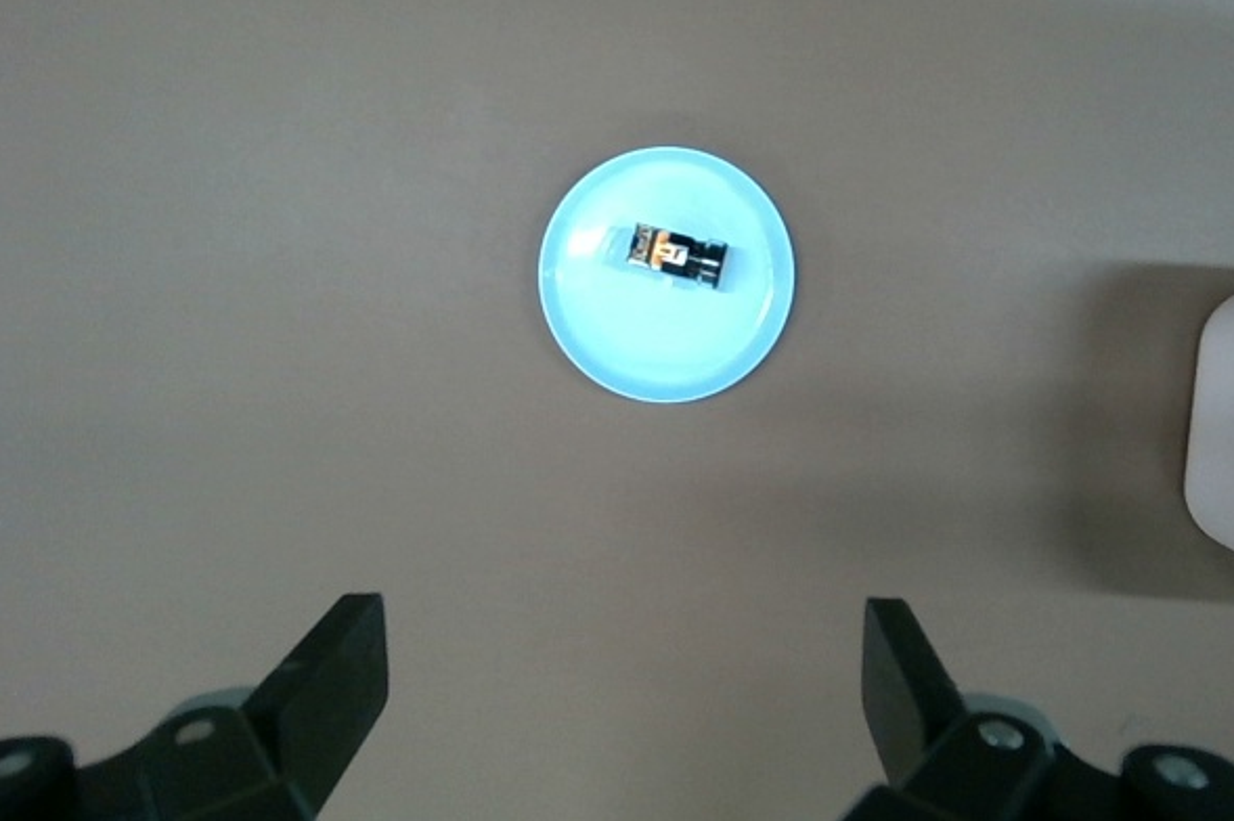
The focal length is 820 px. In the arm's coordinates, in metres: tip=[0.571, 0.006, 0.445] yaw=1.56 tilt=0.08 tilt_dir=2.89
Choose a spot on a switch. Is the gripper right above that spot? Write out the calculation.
Switch: at (673, 254)
Where the gripper would land: (652, 409)
Error right in the picture ≈ 0.018 m
Error up in the picture ≈ 0.114 m
Picture right, in the arm's axes = (cos(yaw), sin(yaw)) = (cos(1.56), sin(1.56)) = (0.011, 1.000)
Picture up, in the arm's axes = (-sin(yaw), cos(yaw)) = (-1.000, 0.011)
Move = error right * picture right + error up * picture up = 0.018 * (0.011, 1.000) + 0.114 * (-1.000, 0.011) = (-0.114, 0.019) m
Target = tip + move = (0.571, 0.006) + (-0.114, 0.019) = (0.457, 0.025) m
Length of the move = sqrt((-0.114)^2 + 0.019^2) = 0.116 m
Lined up (within 0.02 m)? 0.116 >= 0.02, so no
